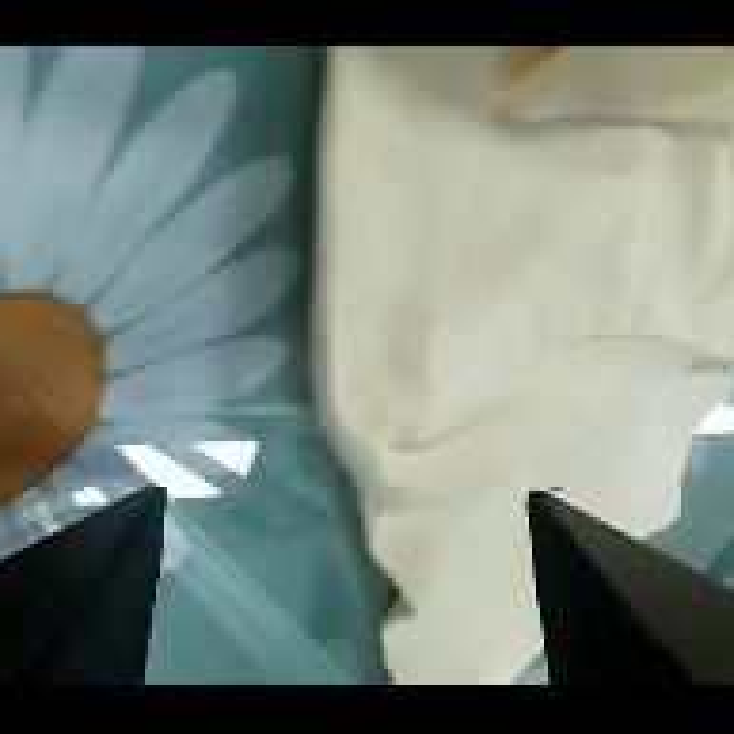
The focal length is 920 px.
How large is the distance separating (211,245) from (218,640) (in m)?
0.105

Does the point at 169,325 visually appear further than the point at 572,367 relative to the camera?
No

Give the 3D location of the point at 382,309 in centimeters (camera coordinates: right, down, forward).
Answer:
(0.3, -1.3, 20.8)

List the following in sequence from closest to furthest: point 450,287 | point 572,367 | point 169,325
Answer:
1. point 169,325
2. point 450,287
3. point 572,367

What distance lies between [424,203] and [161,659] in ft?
0.389

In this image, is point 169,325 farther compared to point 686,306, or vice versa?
point 686,306

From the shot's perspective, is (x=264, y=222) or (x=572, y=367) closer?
(x=264, y=222)

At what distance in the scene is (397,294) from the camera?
0.210 meters

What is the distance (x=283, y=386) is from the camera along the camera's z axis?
0.640ft

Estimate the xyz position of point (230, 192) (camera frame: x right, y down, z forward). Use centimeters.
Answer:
(-2.4, -3.1, 16.2)

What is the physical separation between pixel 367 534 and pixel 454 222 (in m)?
0.088

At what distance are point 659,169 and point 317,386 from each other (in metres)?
0.135

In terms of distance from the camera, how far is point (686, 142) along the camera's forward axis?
0.276m

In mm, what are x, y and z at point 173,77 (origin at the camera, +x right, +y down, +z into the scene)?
(-30, -45, 143)

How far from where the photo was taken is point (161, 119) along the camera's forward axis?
5.73 inches

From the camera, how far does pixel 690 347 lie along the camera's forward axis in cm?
34.7

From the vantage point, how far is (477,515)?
28.6 centimetres

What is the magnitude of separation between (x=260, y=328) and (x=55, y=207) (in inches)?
2.11

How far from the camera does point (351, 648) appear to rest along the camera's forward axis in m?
0.269

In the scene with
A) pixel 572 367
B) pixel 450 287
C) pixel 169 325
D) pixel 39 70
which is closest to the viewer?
pixel 39 70

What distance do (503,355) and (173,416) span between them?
0.110m

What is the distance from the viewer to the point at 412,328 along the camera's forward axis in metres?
0.220

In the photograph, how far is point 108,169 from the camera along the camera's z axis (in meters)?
0.143
